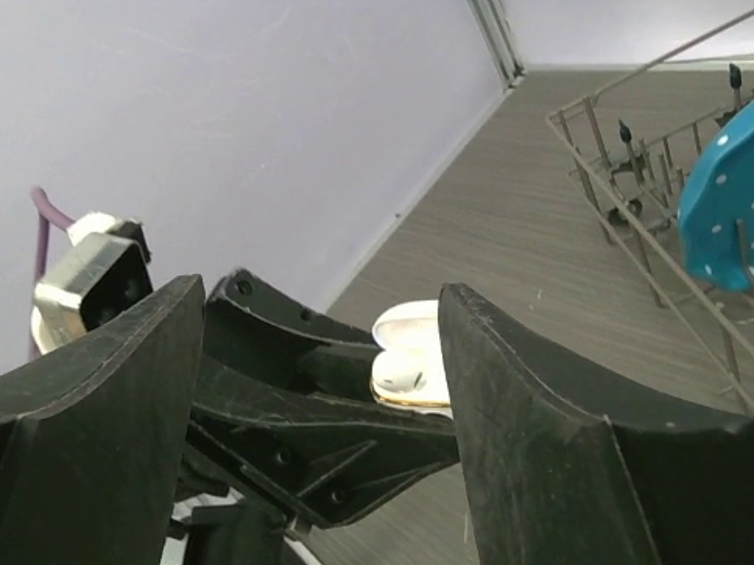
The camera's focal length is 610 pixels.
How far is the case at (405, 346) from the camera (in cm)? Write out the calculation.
True size ≈ 4.0 cm
Endpoints: (402, 303), (411, 409)
Apparent size = √((411 − 402)² + (409 − 303)²) = 106 px
Distance from the camera = focal length × true size ÷ apparent size = 610 × 4.0 ÷ 106 = 23.0 cm
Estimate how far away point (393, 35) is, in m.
0.843
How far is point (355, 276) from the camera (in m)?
0.798
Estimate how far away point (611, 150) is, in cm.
71.3
